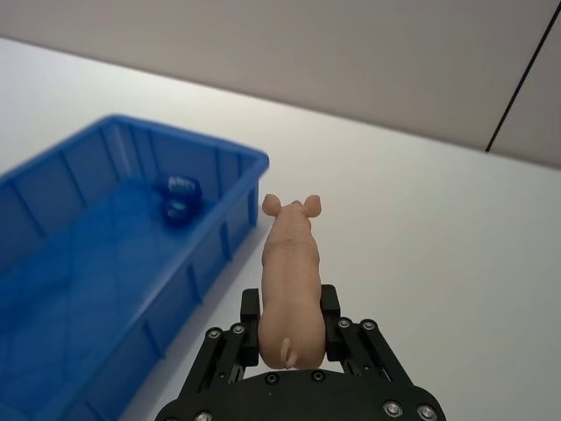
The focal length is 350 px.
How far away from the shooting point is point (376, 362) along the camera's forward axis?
129mm

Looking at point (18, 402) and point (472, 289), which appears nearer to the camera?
point (18, 402)

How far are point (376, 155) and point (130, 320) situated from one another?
350mm

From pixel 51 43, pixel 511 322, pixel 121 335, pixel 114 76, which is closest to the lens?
pixel 121 335

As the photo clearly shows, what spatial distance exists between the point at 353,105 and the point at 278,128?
0.119m

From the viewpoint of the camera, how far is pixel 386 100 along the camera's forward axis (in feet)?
1.569

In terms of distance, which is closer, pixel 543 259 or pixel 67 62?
pixel 543 259

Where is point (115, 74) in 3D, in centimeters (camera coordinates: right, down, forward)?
(-28.7, -24.0, 60.1)

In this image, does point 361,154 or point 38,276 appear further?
point 361,154

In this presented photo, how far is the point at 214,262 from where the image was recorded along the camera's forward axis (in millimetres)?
270

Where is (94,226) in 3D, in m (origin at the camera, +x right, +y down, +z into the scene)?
(-0.173, 0.015, 0.321)

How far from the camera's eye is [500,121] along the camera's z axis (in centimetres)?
43.7

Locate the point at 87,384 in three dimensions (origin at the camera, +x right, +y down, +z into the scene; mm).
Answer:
(-87, 79, 156)

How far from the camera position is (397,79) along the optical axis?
1.495 ft

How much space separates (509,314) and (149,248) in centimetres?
30.5

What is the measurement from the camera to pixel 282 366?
0.137 meters

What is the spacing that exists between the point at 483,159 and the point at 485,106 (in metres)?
0.066

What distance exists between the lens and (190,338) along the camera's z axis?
0.806 feet

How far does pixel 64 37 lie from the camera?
656mm

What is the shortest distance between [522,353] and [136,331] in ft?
0.866

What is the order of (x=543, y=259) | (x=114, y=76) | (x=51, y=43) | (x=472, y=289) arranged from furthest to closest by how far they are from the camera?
(x=51, y=43)
(x=114, y=76)
(x=543, y=259)
(x=472, y=289)

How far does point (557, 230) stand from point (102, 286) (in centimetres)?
43.1

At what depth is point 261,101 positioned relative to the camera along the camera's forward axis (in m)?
0.543
